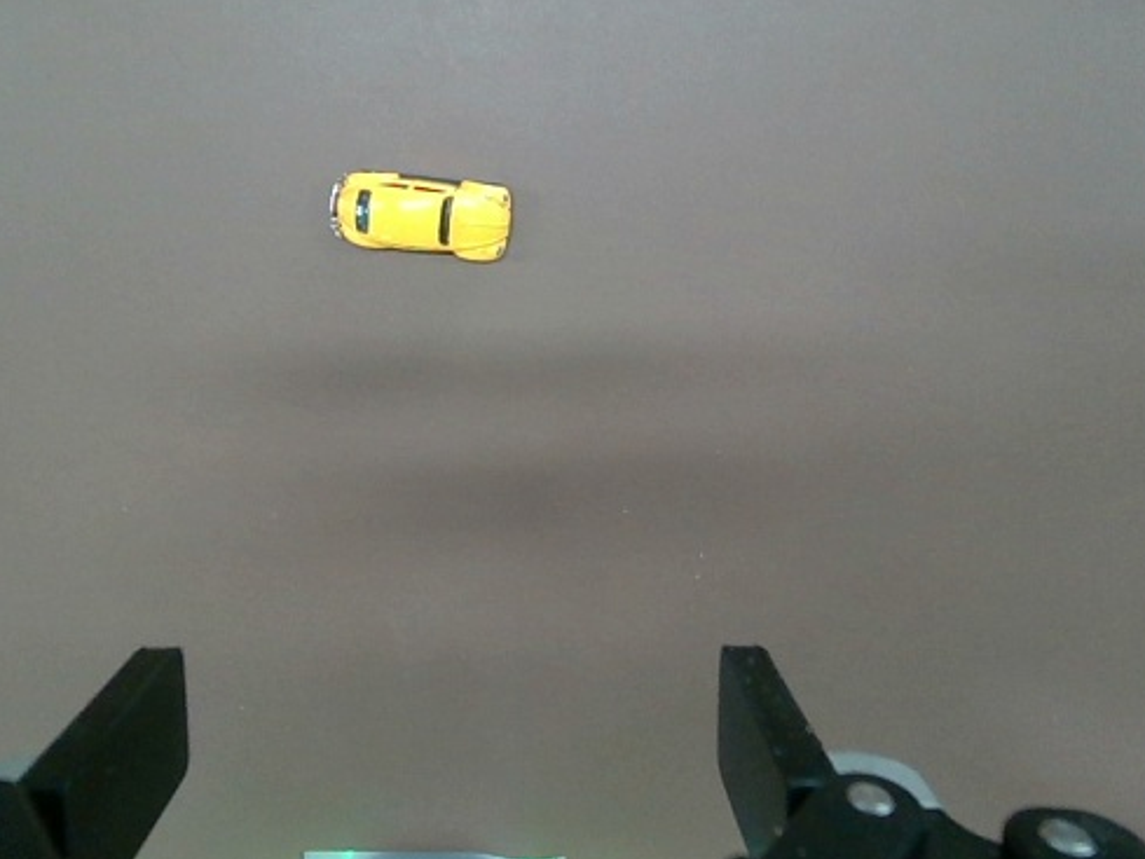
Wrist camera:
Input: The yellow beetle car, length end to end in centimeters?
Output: Looks like 10.7 centimeters.
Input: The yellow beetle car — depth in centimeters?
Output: Estimated at 53.5 centimeters.
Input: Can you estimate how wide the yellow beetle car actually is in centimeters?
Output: I'd put it at 4.5 centimeters.
